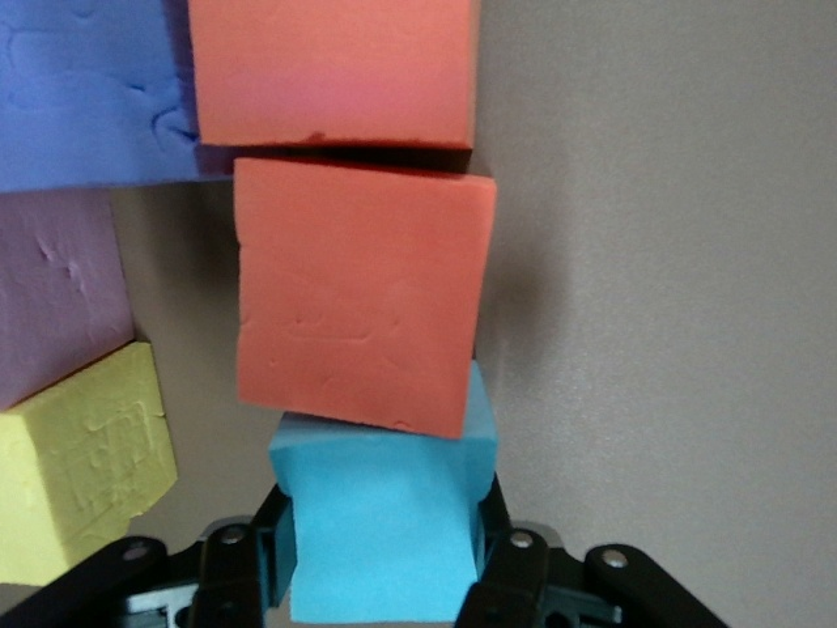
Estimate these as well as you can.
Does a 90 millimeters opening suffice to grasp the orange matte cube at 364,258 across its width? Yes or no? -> Yes.
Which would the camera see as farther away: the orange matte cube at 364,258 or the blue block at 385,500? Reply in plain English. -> Looking at the orange matte cube at 364,258 and the blue block at 385,500, the one further back is the blue block.
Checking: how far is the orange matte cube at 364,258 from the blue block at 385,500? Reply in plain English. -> The actual distance between the orange matte cube at 364,258 and the blue block at 385,500 is close to 0.067 meters.
